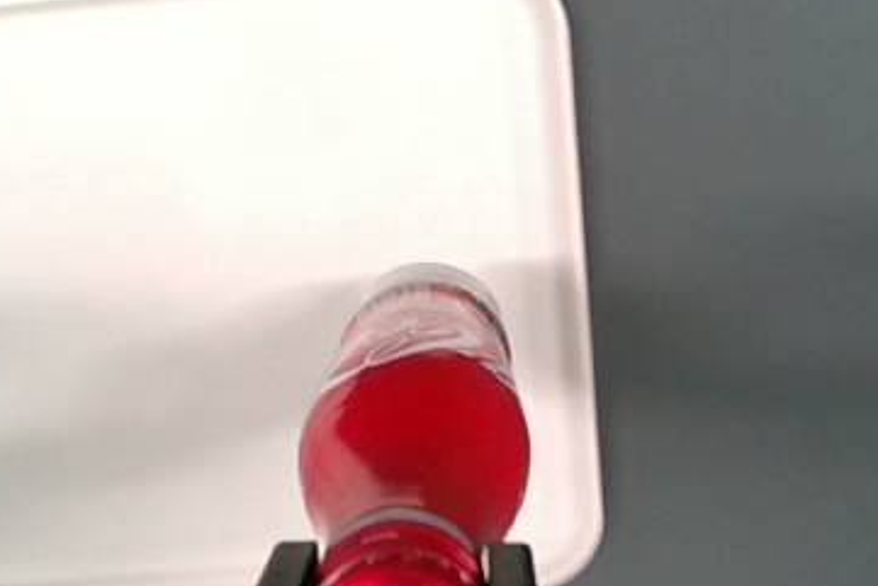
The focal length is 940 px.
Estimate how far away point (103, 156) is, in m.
0.370
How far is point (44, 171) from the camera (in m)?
0.371
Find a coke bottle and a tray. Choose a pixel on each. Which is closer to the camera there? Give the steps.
Coke bottle: pixel (414, 455), depth ≈ 18.9 cm
Tray: pixel (18, 266), depth ≈ 38.1 cm
Comparison: 18.9 < 38.1
Answer: coke bottle
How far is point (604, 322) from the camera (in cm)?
39.1
